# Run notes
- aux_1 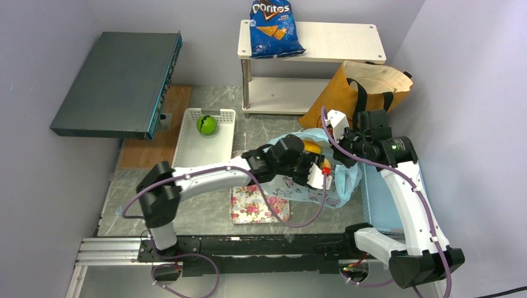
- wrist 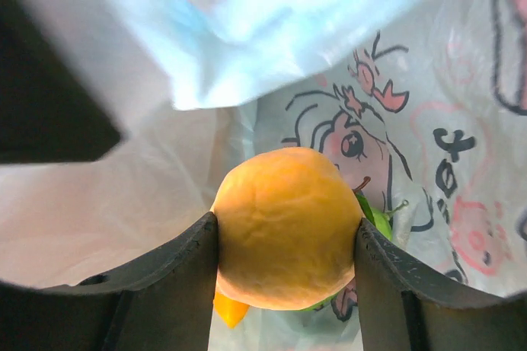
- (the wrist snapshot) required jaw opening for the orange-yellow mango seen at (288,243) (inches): 2.1
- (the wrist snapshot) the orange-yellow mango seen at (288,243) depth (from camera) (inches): 4.8
